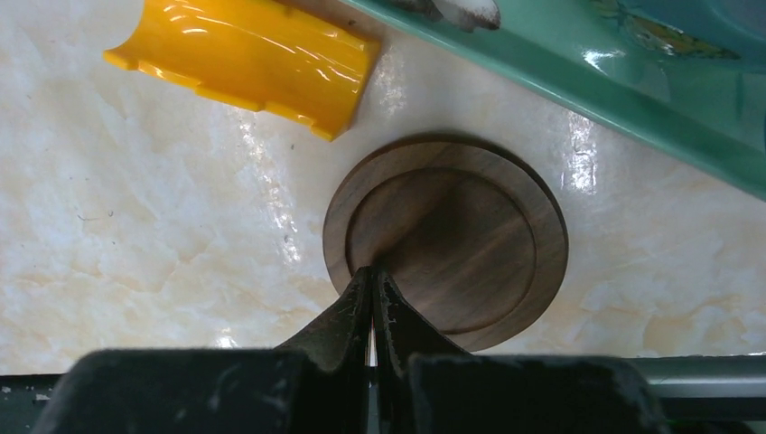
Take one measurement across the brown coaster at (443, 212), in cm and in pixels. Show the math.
Actual size ≈ 8.6 cm
Edge pixels: (341, 186), (559, 283)
Size in pixels = √((559 − 341)² + (283 − 186)²) = 239 px
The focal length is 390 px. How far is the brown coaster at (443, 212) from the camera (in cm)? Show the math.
Depth = focal length × actual size ÷ size in pixels = 390 × 8.6 ÷ 239 = 14.0 cm
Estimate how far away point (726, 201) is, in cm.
12.3
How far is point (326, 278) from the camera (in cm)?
16.7
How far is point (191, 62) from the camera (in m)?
0.112
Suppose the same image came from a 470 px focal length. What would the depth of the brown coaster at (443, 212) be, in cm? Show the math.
Depth = focal length × actual size ÷ size in pixels = 470 × 8.6 ÷ 239 = 16.9 cm
